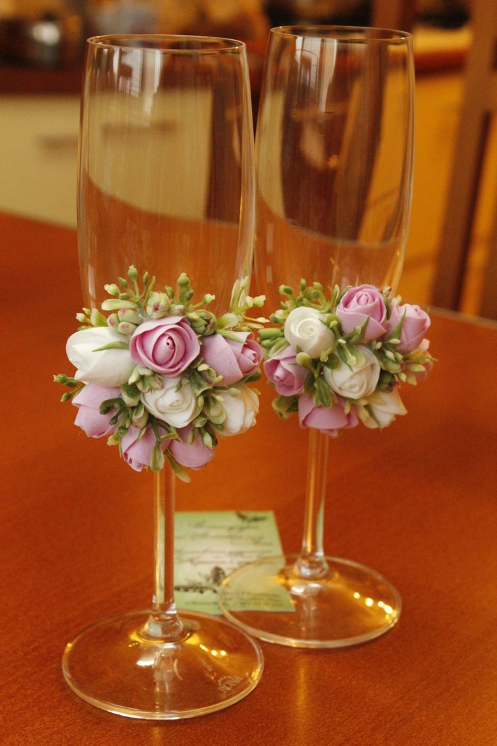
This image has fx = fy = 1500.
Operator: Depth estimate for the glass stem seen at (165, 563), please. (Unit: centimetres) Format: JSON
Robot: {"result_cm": 53.0}
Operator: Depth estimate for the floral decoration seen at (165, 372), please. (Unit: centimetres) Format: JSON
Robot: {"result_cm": 46.8}
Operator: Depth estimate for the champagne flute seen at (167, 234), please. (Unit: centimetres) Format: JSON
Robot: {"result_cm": 47.6}
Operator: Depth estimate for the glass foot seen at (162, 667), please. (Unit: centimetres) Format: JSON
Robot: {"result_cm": 52.8}
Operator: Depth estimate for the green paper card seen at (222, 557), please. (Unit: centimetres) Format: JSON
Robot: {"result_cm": 61.4}
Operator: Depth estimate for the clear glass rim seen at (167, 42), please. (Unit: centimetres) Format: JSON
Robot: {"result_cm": 47.2}
